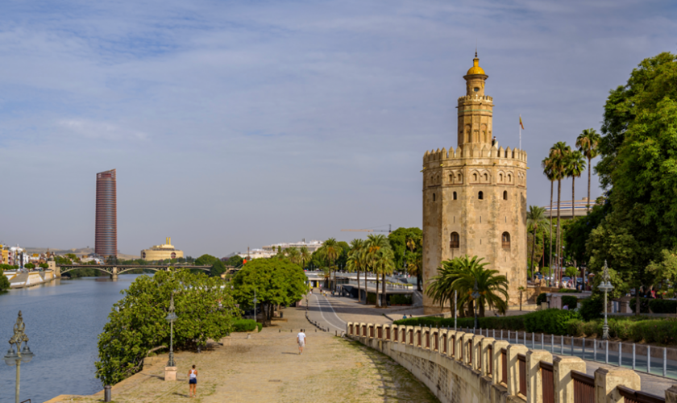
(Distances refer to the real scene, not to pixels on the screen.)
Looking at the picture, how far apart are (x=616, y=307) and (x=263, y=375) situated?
2572 cm

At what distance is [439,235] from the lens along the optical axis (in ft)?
208

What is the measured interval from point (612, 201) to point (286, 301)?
3847 centimetres

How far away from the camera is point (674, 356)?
21.3 metres

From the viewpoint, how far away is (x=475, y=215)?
62250mm

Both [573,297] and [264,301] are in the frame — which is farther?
[264,301]

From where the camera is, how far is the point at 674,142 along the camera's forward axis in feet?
101

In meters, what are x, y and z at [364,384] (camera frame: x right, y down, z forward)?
(1.13, 7.90, 27.00)

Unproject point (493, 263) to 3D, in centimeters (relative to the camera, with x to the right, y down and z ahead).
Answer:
(1543, 621, 6209)

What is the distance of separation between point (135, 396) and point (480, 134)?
47715 millimetres

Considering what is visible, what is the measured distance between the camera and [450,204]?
62906mm

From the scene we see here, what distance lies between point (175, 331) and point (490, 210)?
118 ft

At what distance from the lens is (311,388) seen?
25906 mm

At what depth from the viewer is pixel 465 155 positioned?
6256 centimetres

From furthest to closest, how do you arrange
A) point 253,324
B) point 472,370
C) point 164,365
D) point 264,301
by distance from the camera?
point 264,301 > point 253,324 > point 164,365 > point 472,370

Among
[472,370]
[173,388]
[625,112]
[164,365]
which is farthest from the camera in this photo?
[625,112]

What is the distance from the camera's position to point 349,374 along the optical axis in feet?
95.7

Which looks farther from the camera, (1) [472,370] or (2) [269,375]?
(2) [269,375]

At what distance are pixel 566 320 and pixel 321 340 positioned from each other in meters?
18.1

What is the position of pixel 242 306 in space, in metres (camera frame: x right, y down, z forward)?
(-10.47, 11.53, 68.44)

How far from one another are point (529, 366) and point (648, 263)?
26207 millimetres

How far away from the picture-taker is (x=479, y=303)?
1780 inches

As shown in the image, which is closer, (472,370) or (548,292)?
(472,370)
